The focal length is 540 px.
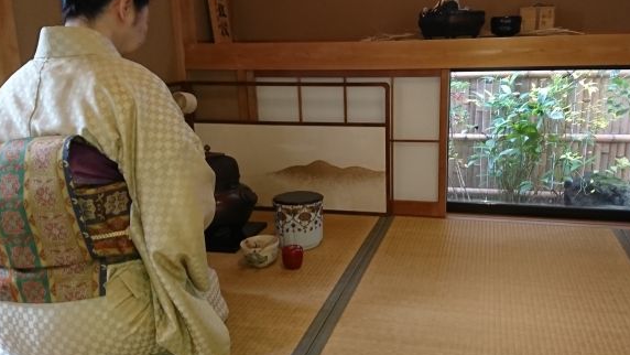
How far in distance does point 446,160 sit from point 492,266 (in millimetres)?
839

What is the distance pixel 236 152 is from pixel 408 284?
1510 millimetres

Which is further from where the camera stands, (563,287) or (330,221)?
(330,221)

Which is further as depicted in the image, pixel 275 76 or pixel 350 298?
pixel 275 76

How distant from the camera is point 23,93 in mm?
1543

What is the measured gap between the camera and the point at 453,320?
6.13 ft

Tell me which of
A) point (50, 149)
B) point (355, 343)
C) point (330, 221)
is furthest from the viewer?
point (330, 221)

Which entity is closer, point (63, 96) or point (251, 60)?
point (63, 96)

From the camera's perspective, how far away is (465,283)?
2.14 meters

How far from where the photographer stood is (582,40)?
2533 mm

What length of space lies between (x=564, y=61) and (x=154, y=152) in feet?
6.77

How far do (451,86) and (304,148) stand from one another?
923 millimetres

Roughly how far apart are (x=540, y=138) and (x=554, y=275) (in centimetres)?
119

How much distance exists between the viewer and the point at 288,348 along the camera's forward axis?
1.76m

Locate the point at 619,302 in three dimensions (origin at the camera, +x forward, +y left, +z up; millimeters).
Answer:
(1913, -1131, -465)

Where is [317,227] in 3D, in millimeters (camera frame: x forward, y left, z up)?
(2579, -16, -239)

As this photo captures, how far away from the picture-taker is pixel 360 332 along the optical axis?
1824 mm

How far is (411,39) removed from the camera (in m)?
2.92

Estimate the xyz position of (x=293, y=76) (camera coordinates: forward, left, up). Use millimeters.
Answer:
(3212, 123, 597)

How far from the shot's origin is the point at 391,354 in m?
1.69

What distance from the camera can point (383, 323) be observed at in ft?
6.14

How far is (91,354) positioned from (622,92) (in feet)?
9.30

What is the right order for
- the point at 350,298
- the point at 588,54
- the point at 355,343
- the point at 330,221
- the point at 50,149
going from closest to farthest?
the point at 50,149 < the point at 355,343 < the point at 350,298 < the point at 588,54 < the point at 330,221
